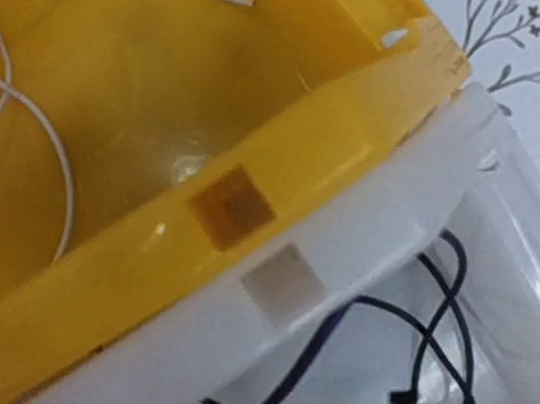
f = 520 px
> I need to know: is the spot at (474, 32) nearer the camera than the spot at (412, 16) is? Write 1 for yes and 0 for no.
0
> Compute the depth of the spot at (187, 71) in camera coordinates. A rough figure will do.
129 millimetres
> At what distance from the camera does the spot at (526, 146) appear? A rough figure will do.
136 millimetres
> The spot at (57, 114) is how far from the camera? A rough figure will do.
128 millimetres
